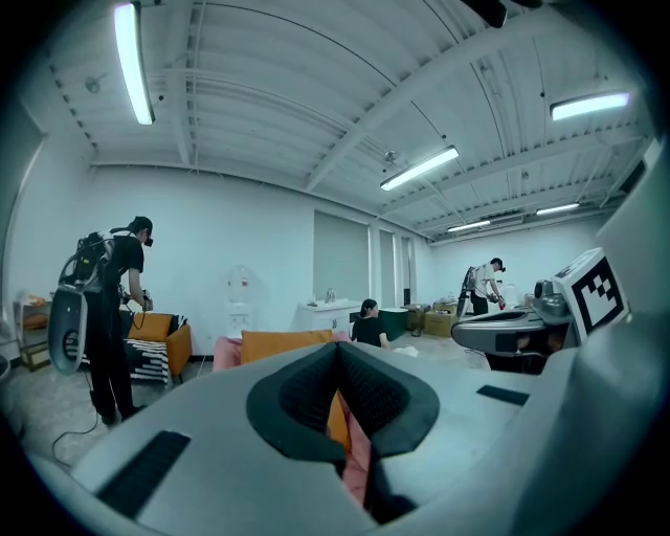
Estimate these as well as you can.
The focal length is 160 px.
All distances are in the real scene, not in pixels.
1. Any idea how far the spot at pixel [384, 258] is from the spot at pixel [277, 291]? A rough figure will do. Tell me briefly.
10 ft
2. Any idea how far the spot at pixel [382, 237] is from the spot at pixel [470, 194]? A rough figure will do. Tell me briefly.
8 ft
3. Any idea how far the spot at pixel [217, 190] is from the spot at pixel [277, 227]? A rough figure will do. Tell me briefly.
4 ft
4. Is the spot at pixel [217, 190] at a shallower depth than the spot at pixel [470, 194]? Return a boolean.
true
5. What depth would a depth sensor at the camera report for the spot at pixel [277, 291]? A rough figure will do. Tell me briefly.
About 8 ft from the camera.
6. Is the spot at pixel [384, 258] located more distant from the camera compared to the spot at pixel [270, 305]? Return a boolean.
true
